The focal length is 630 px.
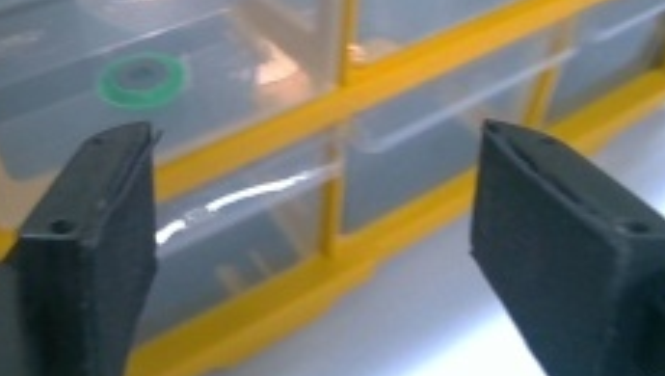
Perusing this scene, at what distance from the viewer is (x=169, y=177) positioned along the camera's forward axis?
0.585 feet

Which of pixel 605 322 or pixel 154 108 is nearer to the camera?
pixel 605 322

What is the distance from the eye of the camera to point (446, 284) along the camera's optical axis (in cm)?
30.3

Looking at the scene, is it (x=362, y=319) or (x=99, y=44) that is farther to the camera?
(x=362, y=319)

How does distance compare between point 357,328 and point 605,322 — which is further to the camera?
point 357,328

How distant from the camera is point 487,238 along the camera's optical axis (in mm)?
106

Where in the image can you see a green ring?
(146, 79)

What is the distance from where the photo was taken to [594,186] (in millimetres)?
86

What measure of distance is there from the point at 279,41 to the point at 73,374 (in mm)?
124

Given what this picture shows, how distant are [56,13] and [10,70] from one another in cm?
1.7

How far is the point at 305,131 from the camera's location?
0.204 metres

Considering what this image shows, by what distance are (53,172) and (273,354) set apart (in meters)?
0.148

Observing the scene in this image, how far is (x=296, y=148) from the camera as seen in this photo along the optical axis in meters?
0.206

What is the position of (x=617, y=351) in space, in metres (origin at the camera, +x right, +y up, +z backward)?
(0.033, -0.019, -0.080)

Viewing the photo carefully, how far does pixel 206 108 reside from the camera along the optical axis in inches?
6.93

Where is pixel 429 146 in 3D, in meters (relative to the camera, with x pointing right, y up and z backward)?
(0.042, 0.019, -0.285)

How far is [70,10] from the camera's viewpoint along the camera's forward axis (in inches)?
5.03

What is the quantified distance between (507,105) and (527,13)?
6.4 centimetres
